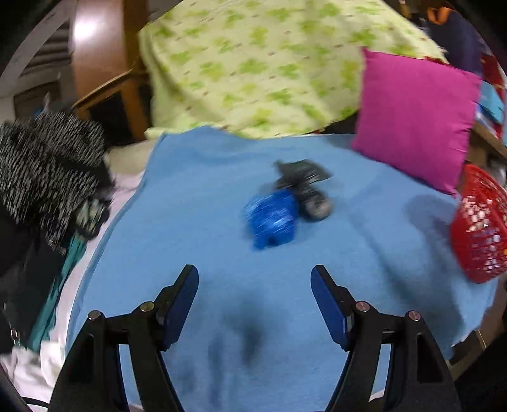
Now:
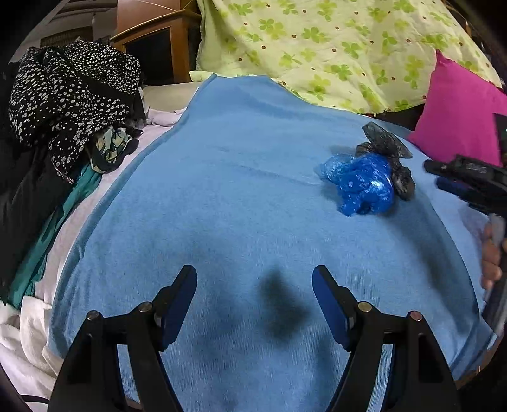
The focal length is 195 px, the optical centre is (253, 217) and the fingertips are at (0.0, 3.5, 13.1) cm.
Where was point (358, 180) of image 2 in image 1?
[258, 223]
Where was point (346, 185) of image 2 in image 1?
[252, 227]
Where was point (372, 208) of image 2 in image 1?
[278, 241]
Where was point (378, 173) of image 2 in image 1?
[275, 211]
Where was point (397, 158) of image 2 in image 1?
[309, 185]
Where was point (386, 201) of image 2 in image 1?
[286, 233]
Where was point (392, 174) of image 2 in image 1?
[303, 202]
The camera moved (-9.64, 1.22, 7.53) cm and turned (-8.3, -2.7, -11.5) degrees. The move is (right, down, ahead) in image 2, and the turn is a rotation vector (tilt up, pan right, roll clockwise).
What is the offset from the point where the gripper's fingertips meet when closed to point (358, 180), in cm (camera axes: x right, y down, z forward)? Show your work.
Same point in image 1: (258, 223)
Lens distortion: too large to triangulate
Depth by eye ≈ 19.5 cm
Right of the camera ≈ 12.0 cm
Down from the camera ≈ -4.1 cm
Offset = (right, down, depth) − fingertips = (12.0, -4.1, 19.5) − (0.0, 3.5, 13.1) = (12.0, -7.6, 6.4) cm
Between the fingers? no
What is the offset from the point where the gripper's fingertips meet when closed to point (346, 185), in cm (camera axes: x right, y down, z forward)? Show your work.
Same point in image 1: (252, 227)
Lens distortion: too large to triangulate
Depth by eye ≈ 20.9 cm
Right of the camera ≈ 11.0 cm
Down from the camera ≈ -3.7 cm
Offset = (right, down, depth) − fingertips = (11.0, -3.7, 20.9) − (0.0, 3.5, 13.1) = (11.0, -7.2, 7.8) cm
Between the fingers? no
